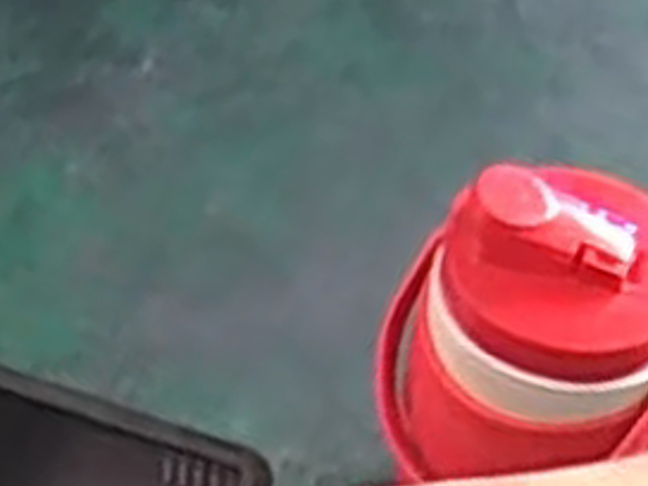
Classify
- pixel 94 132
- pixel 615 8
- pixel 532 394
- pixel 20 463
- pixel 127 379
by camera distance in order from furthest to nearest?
1. pixel 615 8
2. pixel 94 132
3. pixel 127 379
4. pixel 20 463
5. pixel 532 394

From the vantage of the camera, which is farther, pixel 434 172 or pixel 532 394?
pixel 434 172

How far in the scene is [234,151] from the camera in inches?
43.07

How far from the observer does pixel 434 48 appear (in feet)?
3.86

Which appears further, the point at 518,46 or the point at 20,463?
the point at 518,46

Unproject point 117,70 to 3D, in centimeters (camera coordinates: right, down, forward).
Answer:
(-14.1, -11.8, 112.9)

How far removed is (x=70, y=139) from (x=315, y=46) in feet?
0.69

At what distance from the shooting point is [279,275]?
1.02 m

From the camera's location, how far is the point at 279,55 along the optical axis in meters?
1.18

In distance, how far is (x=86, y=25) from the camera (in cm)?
115.1

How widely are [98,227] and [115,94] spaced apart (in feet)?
0.47

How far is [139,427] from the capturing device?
2.515 feet

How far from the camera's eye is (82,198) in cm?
102.1

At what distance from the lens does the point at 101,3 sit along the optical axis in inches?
45.92

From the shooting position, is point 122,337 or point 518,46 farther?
point 518,46

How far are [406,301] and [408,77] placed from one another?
40.6 centimetres

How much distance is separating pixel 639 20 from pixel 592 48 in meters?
0.04

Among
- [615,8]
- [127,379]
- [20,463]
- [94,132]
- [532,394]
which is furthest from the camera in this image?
[615,8]

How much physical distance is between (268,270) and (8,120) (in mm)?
204

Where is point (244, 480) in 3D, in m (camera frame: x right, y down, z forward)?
(-0.036, 0.106, 0.756)

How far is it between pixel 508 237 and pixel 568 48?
1.595ft

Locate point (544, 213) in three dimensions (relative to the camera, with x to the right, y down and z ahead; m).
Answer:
(0.094, -0.013, 0.723)

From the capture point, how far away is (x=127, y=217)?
3.352 ft
